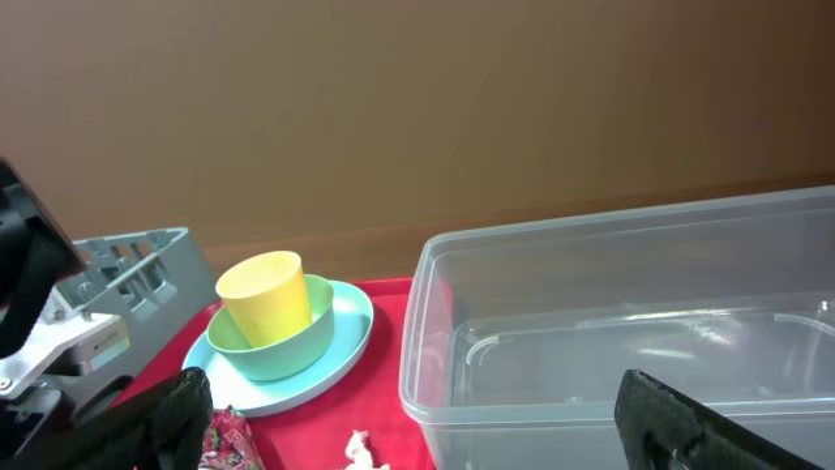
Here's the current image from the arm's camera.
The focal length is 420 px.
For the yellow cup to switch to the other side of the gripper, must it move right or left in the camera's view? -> Right.
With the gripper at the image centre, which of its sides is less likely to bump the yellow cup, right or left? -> Right.
